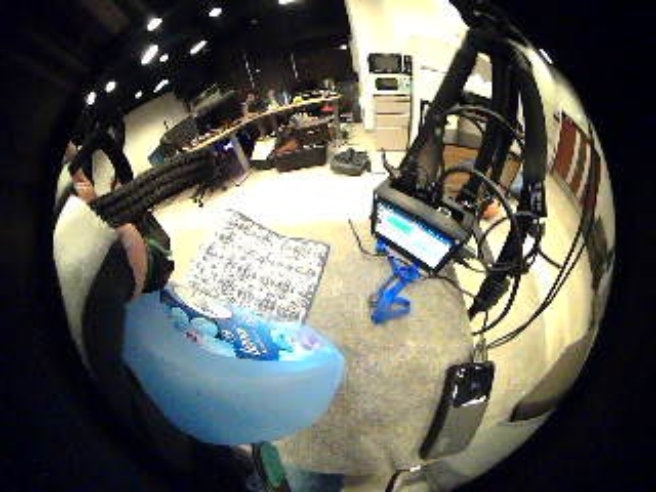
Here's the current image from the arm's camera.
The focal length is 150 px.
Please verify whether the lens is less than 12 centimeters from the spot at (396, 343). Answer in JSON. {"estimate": false}
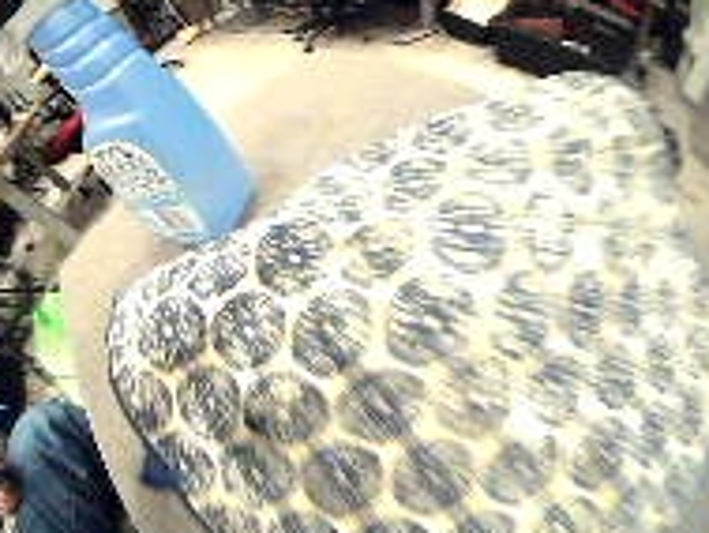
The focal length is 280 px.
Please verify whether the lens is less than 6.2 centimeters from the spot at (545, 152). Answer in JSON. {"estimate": false}
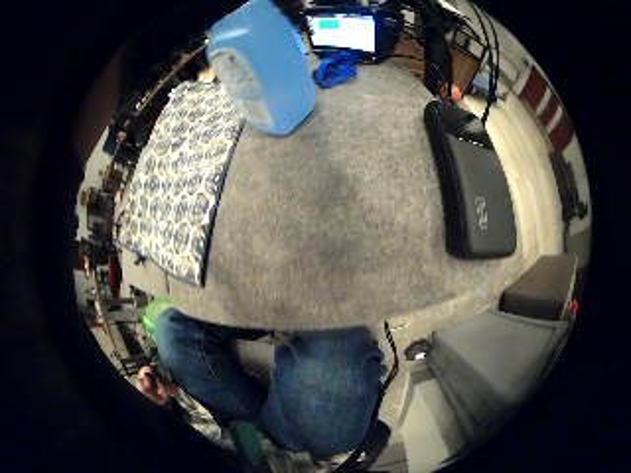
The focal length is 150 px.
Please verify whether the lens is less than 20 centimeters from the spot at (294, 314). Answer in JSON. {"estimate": true}
